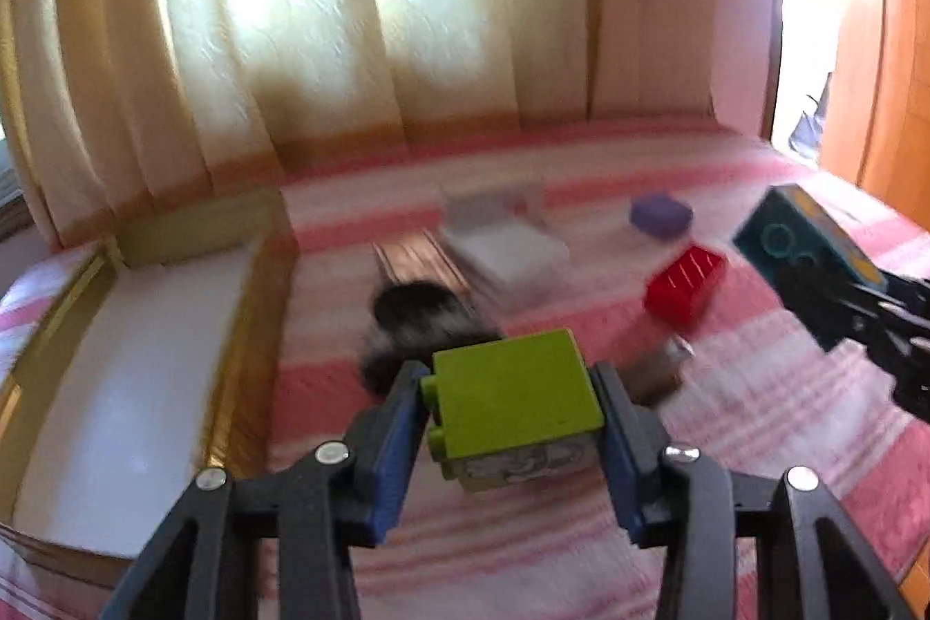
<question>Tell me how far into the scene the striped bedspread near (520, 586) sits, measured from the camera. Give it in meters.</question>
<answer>The depth is 0.118 meters.</answer>
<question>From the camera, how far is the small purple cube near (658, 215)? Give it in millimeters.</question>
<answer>That's 306 millimeters.</answer>
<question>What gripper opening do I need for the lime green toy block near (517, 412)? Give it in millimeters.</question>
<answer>41 millimeters, roughly.</answer>
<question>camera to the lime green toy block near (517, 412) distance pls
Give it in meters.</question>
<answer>Roughly 0.097 meters from the viewpoint.</answer>
